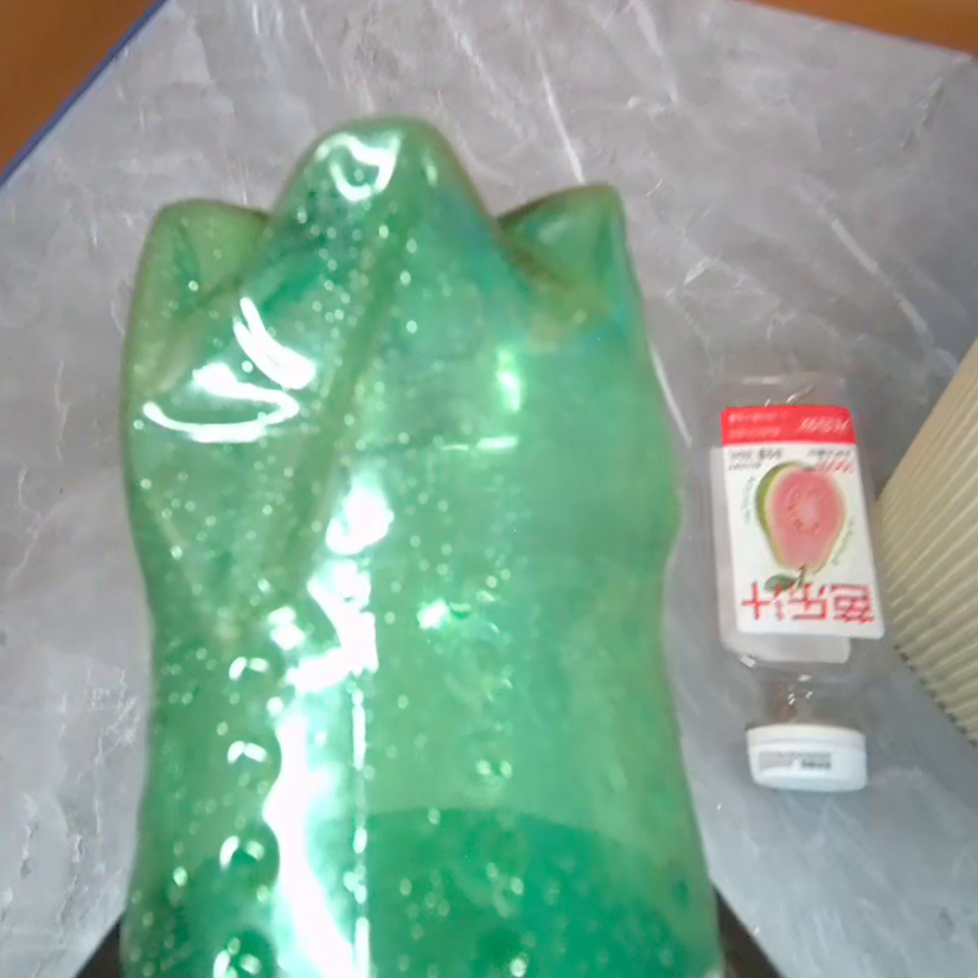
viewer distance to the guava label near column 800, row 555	30.9cm
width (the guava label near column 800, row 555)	5.3cm
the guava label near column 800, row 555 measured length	9.0cm
